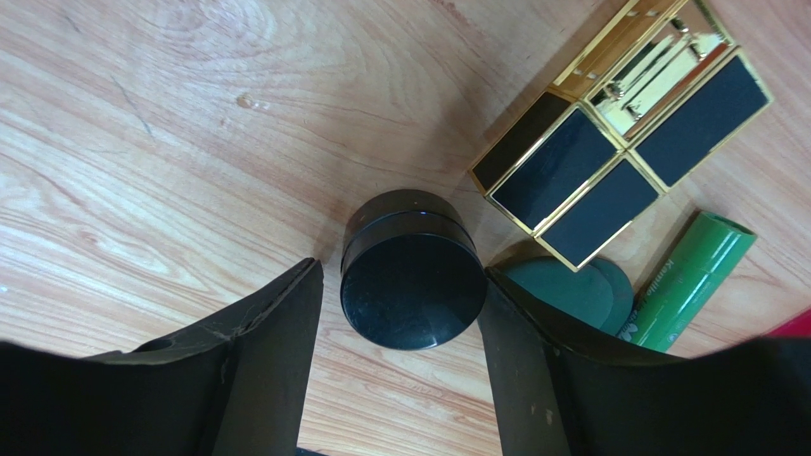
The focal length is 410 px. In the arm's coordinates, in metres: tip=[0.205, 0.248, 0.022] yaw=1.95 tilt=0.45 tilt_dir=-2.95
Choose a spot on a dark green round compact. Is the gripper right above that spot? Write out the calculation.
Dark green round compact: pixel (571, 289)
Where the gripper would land: (398, 273)
Offset right in the picture ≈ 0.065 m
Offset up in the picture ≈ -0.008 m
Picture right, in the arm's axes = (cos(yaw), sin(yaw)) = (cos(1.95), sin(1.95)) = (-0.370, 0.929)
Picture up, in the arm's axes = (-sin(yaw), cos(yaw)) = (-0.929, -0.370)
Move = offset right · picture right + offset up · picture up = 0.065 · (-0.370, 0.929) + (-0.008) · (-0.929, -0.370) = (-0.017, 0.063) m
Target = tip + move = (0.205, 0.248) + (-0.017, 0.063) = (0.188, 0.311) m
Distance to move = √((-0.017)² + 0.063²) = 0.065 m
Lined up (within 0.02 m)? 0.065 ≥ 0.02, so no
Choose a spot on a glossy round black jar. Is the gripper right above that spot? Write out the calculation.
Glossy round black jar: pixel (418, 303)
Where the gripper would land: (398, 273)
Offset right in the picture ≈ 0.004 m
Offset up in the picture ≈ 0.005 m (measured parallel to the ground, though from here the point appears below the landing spot)
Picture right, in the arm's axes = (cos(yaw), sin(yaw)) = (cos(1.95), sin(1.95)) = (-0.370, 0.929)
Picture up, in the arm's axes = (-sin(yaw), cos(yaw)) = (-0.929, -0.370)
Move = offset right · picture right + offset up · picture up = 0.004 · (-0.370, 0.929) + 0.005 · (-0.929, -0.370) = (-0.006, 0.002) m
Target = tip + move = (0.205, 0.248) + (-0.006, 0.002) = (0.199, 0.250) m
Distance to move = √((-0.006)² + 0.002²) = 0.006 m
Lined up (within 0.02 m)? 0.006 < 0.02, so yes
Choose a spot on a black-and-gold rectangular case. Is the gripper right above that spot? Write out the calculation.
Black-and-gold rectangular case: pixel (618, 142)
Where the gripper would land: (398, 273)
Offset right in the picture ≈ 0.063 m
Offset up in the picture ≈ 0.052 m
Picture right, in the arm's axes = (cos(yaw), sin(yaw)) = (cos(1.95), sin(1.95)) = (-0.370, 0.929)
Picture up, in the arm's axes = (-sin(yaw), cos(yaw)) = (-0.929, -0.370)
Move = offset right · picture right + offset up · picture up = 0.063 · (-0.370, 0.929) + 0.052 · (-0.929, -0.370) = (-0.072, 0.039) m
Target = tip + move = (0.205, 0.248) + (-0.072, 0.039) = (0.133, 0.287) m
Distance to move = √((-0.072)² + 0.039²) = 0.082 m
Lined up (within 0.02 m)? 0.082 ≥ 0.02, so no
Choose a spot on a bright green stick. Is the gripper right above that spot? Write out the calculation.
Bright green stick: pixel (690, 281)
Where the gripper would land: (398, 273)
Offset right in the picture ≈ 0.110 m
Offset up in the picture ≈ -0.005 m
Picture right, in the arm's axes = (cos(yaw), sin(yaw)) = (cos(1.95), sin(1.95)) = (-0.370, 0.929)
Picture up, in the arm's axes = (-sin(yaw), cos(yaw)) = (-0.929, -0.370)
Move = offset right · picture right + offset up · picture up = 0.110 · (-0.370, 0.929) + (-0.005) · (-0.929, -0.370) = (-0.036, 0.104) m
Target = tip + move = (0.205, 0.248) + (-0.036, 0.104) = (0.169, 0.352) m
Distance to move = √((-0.036)² + 0.104²) = 0.110 m
Lined up (within 0.02 m)? 0.110 ≥ 0.02, so no
